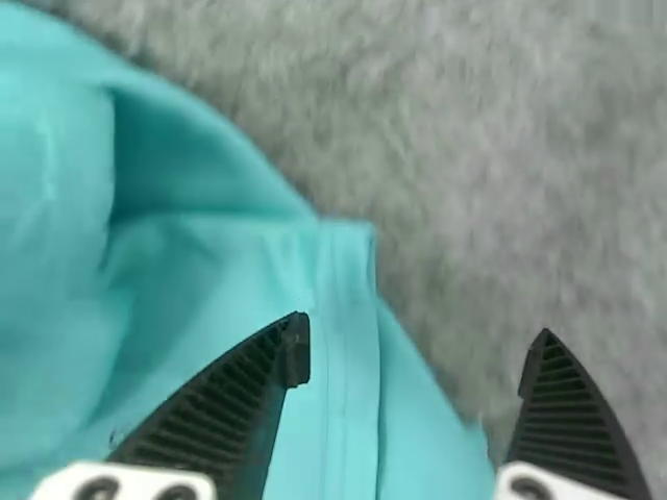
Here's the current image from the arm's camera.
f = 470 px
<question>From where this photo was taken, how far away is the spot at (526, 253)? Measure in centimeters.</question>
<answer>About 16.0 cm</answer>
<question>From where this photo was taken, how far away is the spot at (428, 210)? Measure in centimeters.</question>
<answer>About 15.5 cm</answer>
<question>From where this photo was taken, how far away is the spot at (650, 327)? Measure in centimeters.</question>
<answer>About 16.9 cm</answer>
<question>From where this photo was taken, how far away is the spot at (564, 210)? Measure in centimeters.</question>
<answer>About 15.8 cm</answer>
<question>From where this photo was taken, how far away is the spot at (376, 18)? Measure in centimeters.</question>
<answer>About 14.2 cm</answer>
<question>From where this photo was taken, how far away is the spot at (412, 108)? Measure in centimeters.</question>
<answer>About 14.8 cm</answer>
